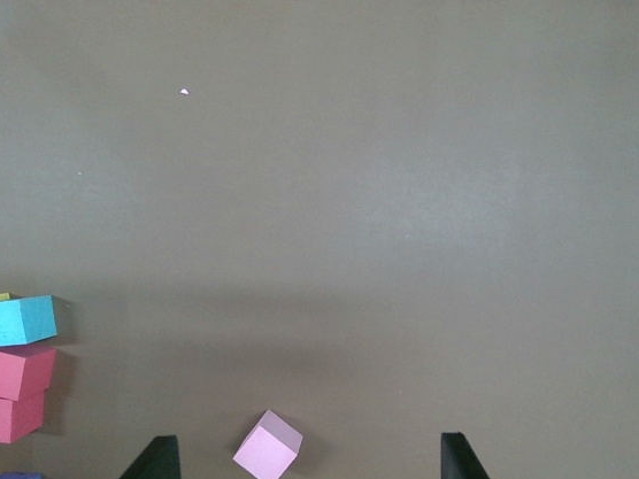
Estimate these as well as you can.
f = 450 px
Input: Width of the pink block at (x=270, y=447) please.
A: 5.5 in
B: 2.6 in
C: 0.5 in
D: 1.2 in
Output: B
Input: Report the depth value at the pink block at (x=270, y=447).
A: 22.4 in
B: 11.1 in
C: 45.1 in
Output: A
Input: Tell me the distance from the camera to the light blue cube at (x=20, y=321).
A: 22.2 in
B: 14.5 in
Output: A
